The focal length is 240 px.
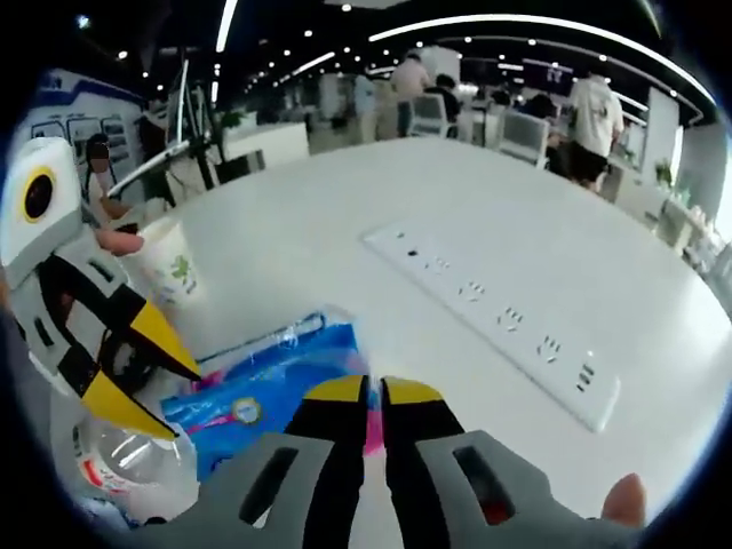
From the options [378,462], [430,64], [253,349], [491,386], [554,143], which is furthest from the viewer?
[430,64]

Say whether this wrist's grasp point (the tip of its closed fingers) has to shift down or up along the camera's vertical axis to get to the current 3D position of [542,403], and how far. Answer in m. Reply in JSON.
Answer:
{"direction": "down", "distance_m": 0.032}

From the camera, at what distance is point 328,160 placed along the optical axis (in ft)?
1.803

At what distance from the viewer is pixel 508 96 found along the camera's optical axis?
2024 millimetres

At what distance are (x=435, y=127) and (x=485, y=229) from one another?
2.455 m

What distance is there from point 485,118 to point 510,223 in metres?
3.229

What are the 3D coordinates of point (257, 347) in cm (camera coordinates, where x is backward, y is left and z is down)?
(-16.2, 8.5, 5.8)

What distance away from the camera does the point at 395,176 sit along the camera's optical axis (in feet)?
1.397

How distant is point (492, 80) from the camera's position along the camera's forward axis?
2.034 metres

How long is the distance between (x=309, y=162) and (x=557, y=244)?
552 millimetres

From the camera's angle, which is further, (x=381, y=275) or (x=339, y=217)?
(x=339, y=217)

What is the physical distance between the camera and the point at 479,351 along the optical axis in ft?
0.493

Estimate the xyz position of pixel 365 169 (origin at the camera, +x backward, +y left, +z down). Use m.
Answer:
(-0.466, 0.012, -0.204)

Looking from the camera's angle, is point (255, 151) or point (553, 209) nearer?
point (553, 209)

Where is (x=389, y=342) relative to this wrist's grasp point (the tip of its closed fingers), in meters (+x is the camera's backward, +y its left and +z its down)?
(-0.036, -0.001, -0.005)

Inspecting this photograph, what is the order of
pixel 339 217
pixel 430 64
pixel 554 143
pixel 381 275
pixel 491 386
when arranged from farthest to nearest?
pixel 430 64
pixel 554 143
pixel 339 217
pixel 381 275
pixel 491 386

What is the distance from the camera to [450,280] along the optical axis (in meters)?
0.207

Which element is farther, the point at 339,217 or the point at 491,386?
the point at 339,217

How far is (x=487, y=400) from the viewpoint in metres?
0.122

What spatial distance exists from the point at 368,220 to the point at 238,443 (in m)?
0.267

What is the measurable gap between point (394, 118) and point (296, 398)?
394.1 centimetres

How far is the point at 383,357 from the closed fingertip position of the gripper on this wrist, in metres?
0.027

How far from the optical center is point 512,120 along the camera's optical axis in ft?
4.953

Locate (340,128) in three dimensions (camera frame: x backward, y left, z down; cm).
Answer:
(-409.1, 59.4, -271.9)

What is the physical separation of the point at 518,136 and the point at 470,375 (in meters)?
2.207

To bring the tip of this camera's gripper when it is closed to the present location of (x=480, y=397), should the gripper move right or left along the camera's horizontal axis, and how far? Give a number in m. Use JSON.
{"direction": "right", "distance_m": 0.057}

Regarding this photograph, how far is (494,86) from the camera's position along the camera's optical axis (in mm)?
2070
